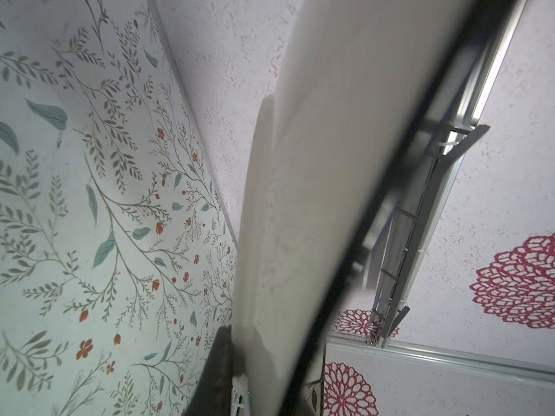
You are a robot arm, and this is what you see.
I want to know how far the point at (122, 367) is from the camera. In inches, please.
Close to 10.0 inches.
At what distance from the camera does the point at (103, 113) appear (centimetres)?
Somewhere near 22.8 centimetres.
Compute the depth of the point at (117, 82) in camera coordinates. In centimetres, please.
It's about 24.6 centimetres away.
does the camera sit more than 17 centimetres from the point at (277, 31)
Yes
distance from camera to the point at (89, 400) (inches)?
8.4 inches, roughly.
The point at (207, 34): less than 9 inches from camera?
No
